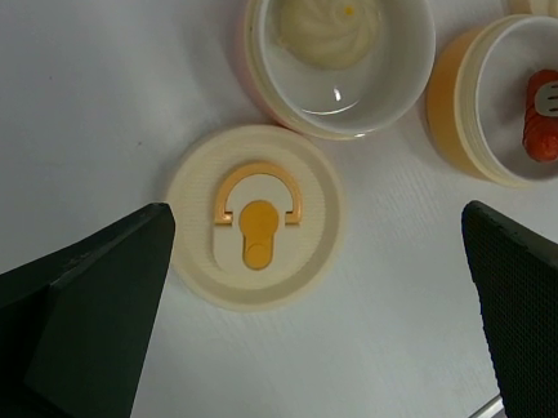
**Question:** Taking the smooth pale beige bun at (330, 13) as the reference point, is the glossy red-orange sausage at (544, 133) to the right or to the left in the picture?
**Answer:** Right.

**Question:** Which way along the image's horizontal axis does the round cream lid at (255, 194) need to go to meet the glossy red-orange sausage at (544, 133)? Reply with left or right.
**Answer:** Right.

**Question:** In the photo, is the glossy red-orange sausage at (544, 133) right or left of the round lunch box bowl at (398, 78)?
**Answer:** Right.

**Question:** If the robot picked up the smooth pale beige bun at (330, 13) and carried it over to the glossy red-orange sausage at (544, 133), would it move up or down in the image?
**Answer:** Down.

